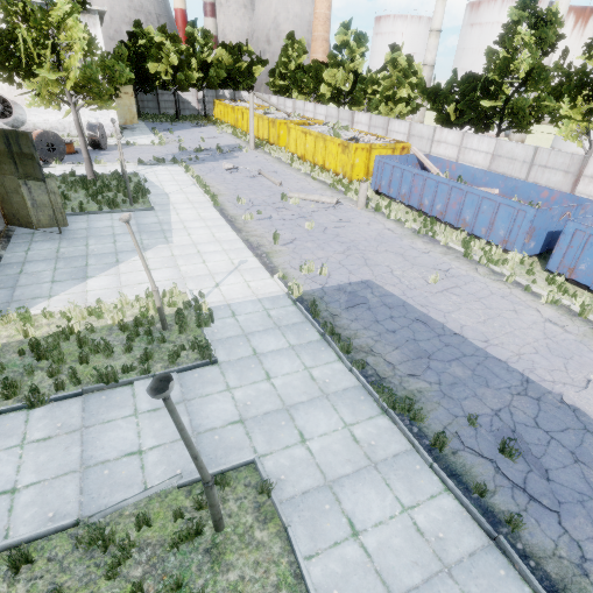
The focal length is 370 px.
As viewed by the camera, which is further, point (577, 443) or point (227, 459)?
point (577, 443)

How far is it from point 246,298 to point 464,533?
8637 mm

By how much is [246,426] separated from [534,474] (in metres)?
5.76

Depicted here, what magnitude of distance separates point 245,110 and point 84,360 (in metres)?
42.5

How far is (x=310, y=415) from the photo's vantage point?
26.4ft

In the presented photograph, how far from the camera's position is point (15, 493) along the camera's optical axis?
20.7ft

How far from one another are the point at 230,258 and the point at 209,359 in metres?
6.46

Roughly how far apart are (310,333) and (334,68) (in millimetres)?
40728

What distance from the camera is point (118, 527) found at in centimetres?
586

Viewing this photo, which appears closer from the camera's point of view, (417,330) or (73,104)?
(417,330)

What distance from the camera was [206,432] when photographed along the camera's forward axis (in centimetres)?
754

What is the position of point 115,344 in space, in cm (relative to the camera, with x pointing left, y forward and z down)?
(475, 992, 128)

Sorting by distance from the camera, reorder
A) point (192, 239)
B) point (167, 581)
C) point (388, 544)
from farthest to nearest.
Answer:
point (192, 239) > point (388, 544) > point (167, 581)

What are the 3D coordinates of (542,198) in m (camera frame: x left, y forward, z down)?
(-12.69, 19.13, -5.02)

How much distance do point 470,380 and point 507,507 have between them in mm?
3400

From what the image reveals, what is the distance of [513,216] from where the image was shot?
1618 cm

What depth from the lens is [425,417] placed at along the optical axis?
8.13m

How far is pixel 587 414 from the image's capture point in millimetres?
8412

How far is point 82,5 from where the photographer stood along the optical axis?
65.4 ft

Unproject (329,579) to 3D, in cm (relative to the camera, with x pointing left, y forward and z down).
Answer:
(-48, 530, 420)

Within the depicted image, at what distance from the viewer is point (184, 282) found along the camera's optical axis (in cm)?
1304

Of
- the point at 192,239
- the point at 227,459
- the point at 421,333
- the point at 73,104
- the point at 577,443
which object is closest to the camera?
the point at 227,459

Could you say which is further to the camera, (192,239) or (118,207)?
(118,207)
